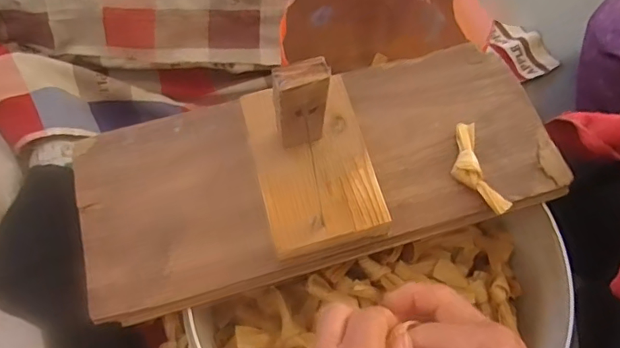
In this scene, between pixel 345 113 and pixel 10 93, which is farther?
pixel 10 93

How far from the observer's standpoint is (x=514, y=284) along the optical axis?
1.558 feet

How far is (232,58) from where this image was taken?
762 millimetres

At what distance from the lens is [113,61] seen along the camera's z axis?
76.4 centimetres

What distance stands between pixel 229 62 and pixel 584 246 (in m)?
0.529

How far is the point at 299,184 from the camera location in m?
0.391

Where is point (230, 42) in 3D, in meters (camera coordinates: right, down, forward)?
(-0.121, -0.200, 0.772)

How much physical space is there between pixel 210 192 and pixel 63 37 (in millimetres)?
469

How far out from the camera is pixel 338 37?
26.78 inches

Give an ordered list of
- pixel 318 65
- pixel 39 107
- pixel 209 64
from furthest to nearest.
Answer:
pixel 209 64 → pixel 39 107 → pixel 318 65

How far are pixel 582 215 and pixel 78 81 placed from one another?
2.166 feet

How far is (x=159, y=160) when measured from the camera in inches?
16.75

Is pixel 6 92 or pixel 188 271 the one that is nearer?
pixel 188 271

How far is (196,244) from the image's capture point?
0.400 metres

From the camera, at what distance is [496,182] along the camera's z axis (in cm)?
41.4

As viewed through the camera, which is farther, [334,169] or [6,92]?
[6,92]

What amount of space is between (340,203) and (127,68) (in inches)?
20.56

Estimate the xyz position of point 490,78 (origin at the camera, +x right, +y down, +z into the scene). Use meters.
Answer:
(0.156, -0.083, 0.440)

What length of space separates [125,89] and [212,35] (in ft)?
0.488

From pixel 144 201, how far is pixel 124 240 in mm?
35

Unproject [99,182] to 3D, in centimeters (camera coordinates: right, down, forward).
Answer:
(-17.2, 0.7, 41.3)

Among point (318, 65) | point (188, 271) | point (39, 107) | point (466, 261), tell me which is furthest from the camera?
point (39, 107)

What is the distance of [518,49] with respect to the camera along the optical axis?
824mm
